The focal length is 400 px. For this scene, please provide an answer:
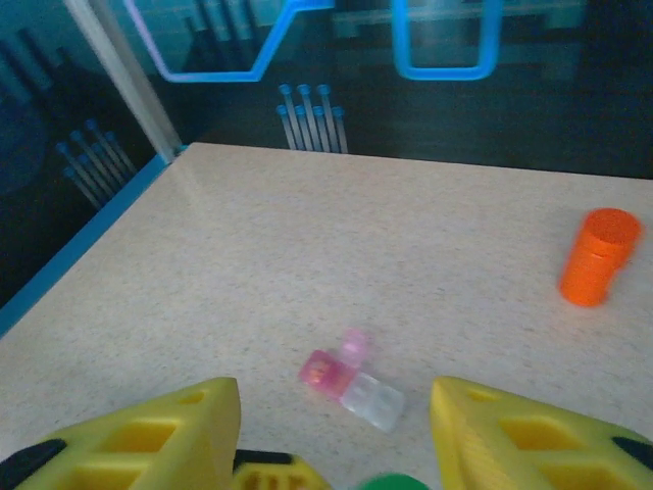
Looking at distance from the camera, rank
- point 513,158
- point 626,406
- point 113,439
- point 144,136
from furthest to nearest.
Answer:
point 144,136 > point 513,158 > point 626,406 > point 113,439

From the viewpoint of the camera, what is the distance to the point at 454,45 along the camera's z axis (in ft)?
1.737

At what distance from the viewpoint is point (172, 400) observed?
78 mm

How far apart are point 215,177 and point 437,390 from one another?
0.746 meters

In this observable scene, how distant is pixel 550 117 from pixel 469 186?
0.460 ft

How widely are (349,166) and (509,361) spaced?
42.0 centimetres

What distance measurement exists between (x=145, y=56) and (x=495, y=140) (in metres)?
0.655

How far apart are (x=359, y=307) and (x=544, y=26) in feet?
1.337

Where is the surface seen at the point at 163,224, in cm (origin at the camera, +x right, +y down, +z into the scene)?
(-29.3, -4.5, 71.0)

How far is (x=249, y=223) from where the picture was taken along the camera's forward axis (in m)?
0.662

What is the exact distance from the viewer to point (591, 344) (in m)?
0.420

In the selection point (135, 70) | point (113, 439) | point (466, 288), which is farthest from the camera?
point (135, 70)

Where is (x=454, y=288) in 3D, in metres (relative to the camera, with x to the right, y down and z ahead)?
(0.159, 0.049, 0.500)

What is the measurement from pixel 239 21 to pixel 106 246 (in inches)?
17.36

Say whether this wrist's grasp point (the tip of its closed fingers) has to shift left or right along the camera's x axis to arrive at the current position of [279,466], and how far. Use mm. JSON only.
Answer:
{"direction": "left", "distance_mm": 27}

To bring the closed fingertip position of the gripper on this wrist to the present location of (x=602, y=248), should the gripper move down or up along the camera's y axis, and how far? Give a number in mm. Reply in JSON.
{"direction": "up", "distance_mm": 35}

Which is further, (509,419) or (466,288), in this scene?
(466,288)

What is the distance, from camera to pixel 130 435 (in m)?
0.071

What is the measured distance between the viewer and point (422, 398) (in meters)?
0.419

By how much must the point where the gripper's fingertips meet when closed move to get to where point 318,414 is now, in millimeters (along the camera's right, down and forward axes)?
(-11, 144, 337)

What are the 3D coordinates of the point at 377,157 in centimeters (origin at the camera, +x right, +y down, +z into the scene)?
(8.7, -16.3, 71.2)

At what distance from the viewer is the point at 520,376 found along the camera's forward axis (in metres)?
0.414

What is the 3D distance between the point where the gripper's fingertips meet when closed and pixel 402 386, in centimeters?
36.6

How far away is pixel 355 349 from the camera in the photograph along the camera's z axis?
42.9 centimetres

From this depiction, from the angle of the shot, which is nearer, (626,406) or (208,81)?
(626,406)

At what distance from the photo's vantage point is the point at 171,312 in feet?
1.861

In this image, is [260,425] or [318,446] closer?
[318,446]
